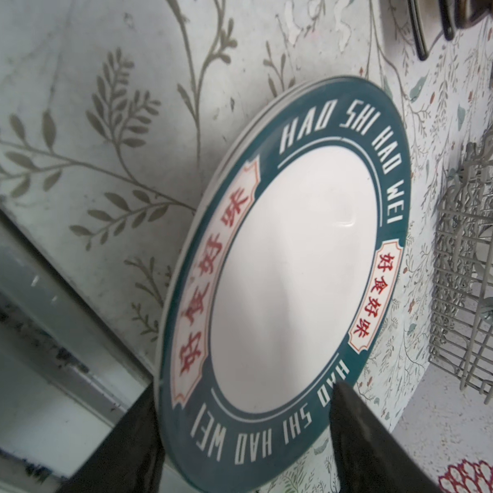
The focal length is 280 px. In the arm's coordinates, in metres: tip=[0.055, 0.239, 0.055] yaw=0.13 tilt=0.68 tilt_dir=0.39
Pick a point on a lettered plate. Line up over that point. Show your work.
Lettered plate: pixel (288, 269)
Where the gripper would land: (212, 359)
Gap right in the picture ≈ 0.052 m
Gap up in the picture ≈ 0.019 m
Picture right, in the arm's axes = (cos(yaw), sin(yaw)) = (cos(0.13), sin(0.13)) = (0.992, 0.130)
Picture up, in the arm's axes = (-sin(yaw), cos(yaw)) = (-0.130, 0.992)
Move = gap right × picture right + gap up × picture up = 0.052 × (0.992, 0.130) + 0.019 × (-0.130, 0.992) = (0.049, 0.026) m
Goal = tip + move = (0.055, 0.239) + (0.049, 0.026) = (0.104, 0.265) m
Distance to move = √(0.049² + 0.026²) = 0.055 m
Lined up already (within 0.02 m)? 0.055 ≥ 0.02, so no
